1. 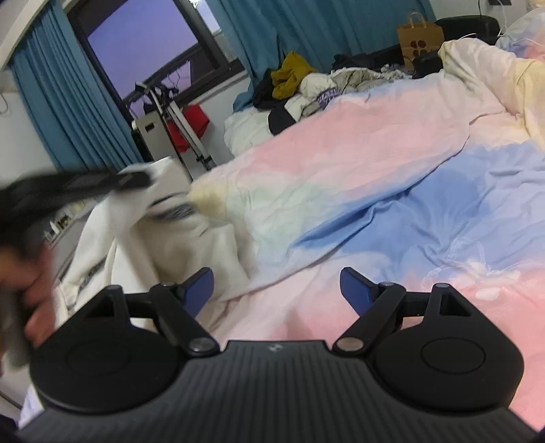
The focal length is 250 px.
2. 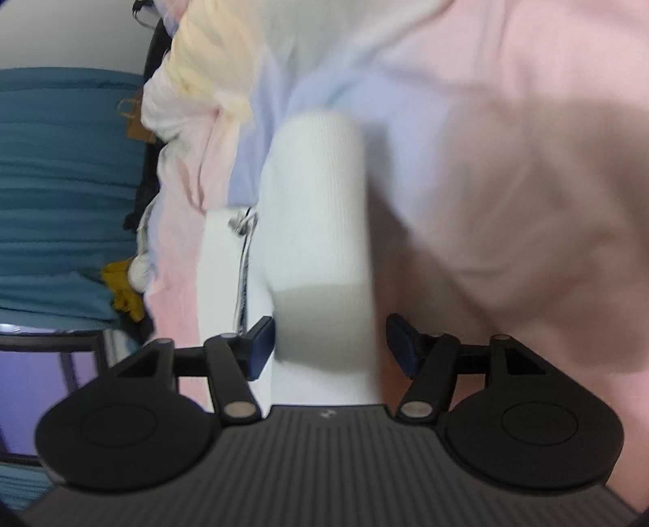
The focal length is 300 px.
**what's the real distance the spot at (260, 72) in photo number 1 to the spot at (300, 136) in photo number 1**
About 41.4 inches.

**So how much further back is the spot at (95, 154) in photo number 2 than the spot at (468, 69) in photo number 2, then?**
The spot at (95, 154) in photo number 2 is farther by 38.8 inches.

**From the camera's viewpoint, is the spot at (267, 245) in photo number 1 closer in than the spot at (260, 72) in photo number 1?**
yes

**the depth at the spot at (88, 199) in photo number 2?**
I'd say 43.8 inches.

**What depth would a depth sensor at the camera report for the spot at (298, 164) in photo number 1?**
That's 18.1 inches.

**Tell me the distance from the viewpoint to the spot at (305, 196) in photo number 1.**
That's 14.9 inches.

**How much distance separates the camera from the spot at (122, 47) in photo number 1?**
The camera is 55.0 inches from the spot at (122, 47) in photo number 1.

